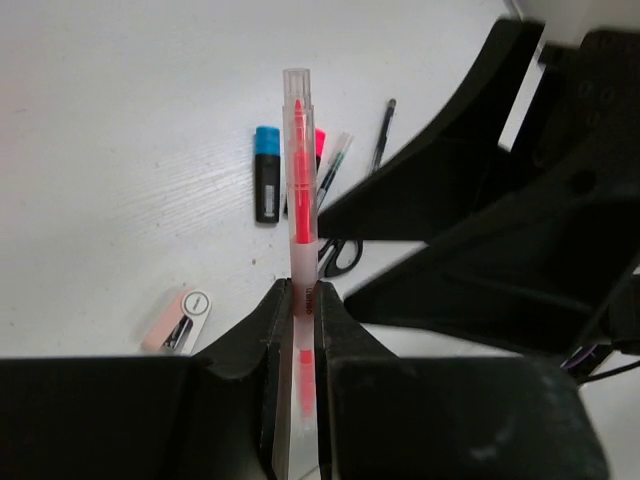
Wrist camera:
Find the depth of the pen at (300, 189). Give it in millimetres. 124 millimetres
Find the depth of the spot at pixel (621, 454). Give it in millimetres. 512 millimetres
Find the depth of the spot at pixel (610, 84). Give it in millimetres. 129 millimetres
